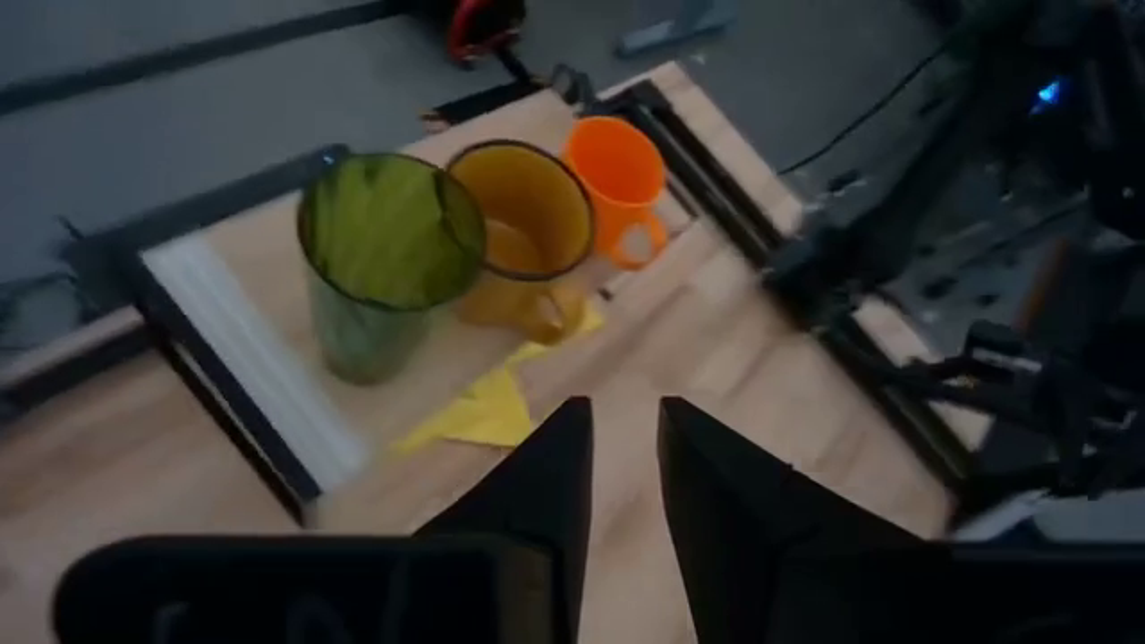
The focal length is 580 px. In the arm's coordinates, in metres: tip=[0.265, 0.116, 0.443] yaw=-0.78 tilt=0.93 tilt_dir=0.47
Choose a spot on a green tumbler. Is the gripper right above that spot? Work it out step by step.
Green tumbler: at (390, 222)
Where the gripper would land: (375, 599)
Error right in the image ≈ -0.048 m (measured parallel to the ground, though from here the point appears right of the landing spot)
Error up in the image ≈ 0.190 m
Image right, in the arm's axes = (cos(yaw), sin(yaw)) = (cos(-0.78), sin(-0.78)) = (0.711, -0.703)
Image up, in the arm's axes = (-sin(yaw), cos(yaw)) = (0.703, 0.711)
Move = error right × image right + error up × image up = -0.048 × (0.711, -0.703) + 0.190 × (0.703, 0.711) = (0.099, 0.169) m
New position = tip + move = (0.265, 0.116) + (0.099, 0.169) = (0.364, 0.285) m
Length of the move = √(0.099² + 0.169²) = 0.196 m
Lined up (within 0.02 m)? 0.196 ≥ 0.02, so no
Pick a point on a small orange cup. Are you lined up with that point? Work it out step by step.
Small orange cup: at (614, 160)
Where the gripper would land: (375, 599)
Error right in the image ≈ 0.116 m
Error up in the image ≈ 0.325 m
Image right, in the arm's axes = (cos(yaw), sin(yaw)) = (cos(-0.78), sin(-0.78)) = (0.711, -0.703)
Image up, in the arm's axes = (-sin(yaw), cos(yaw)) = (0.703, 0.711)
Move = error right × image right + error up × image up = 0.116 × (0.711, -0.703) + 0.325 × (0.703, 0.711) = (0.311, 0.150) m
New position = tip + move = (0.265, 0.116) + (0.311, 0.150) = (0.576, 0.266) m
Length of the move = √(0.311² + 0.150²) = 0.345 m
Lined up (within 0.02 m)? 0.345 ≥ 0.02, so no
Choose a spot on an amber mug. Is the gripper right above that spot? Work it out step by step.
Amber mug: at (526, 296)
Where the gripper would land: (375, 599)
Error right in the image ≈ 0.047 m
Error up in the image ≈ 0.174 m
Image right, in the arm's axes = (cos(yaw), sin(yaw)) = (cos(-0.78), sin(-0.78)) = (0.711, -0.703)
Image up, in the arm's axes = (-sin(yaw), cos(yaw)) = (0.703, 0.711)
Move = error right × image right + error up × image up = 0.047 × (0.711, -0.703) + 0.174 × (0.703, 0.711) = (0.156, 0.091) m
New position = tip + move = (0.265, 0.116) + (0.156, 0.091) = (0.421, 0.207) m
Length of the move = √(0.156² + 0.091²) = 0.181 m
Lined up (within 0.02 m)? 0.181 ≥ 0.02, so no
